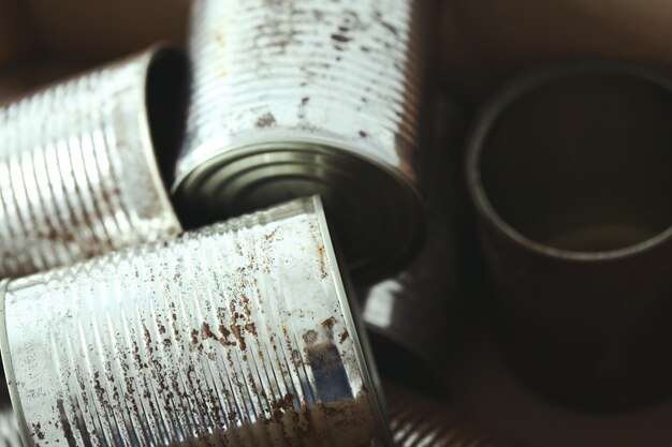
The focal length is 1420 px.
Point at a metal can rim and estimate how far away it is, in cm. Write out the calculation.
Location: (147, 132)
Edges: (151, 46), (175, 226)
Size in pixels = sqrt((175 - 151)^2 + (226 - 46)^2) = 182 px
Actual size ≈ 6.3 cm
Depth = focal length * actual size / size in pixels = 1420 * 6.3 / 182 = 49.2 cm
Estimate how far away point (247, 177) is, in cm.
50.4
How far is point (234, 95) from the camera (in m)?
0.487
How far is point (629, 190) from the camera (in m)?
0.592
